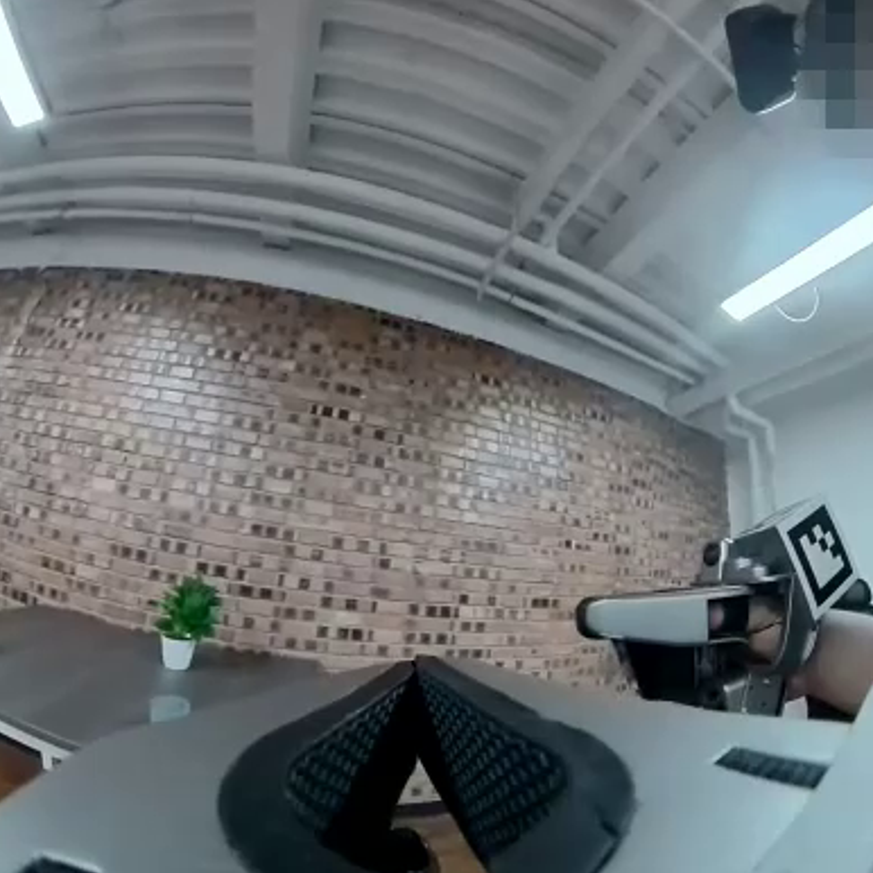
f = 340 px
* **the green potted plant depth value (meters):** 0.847
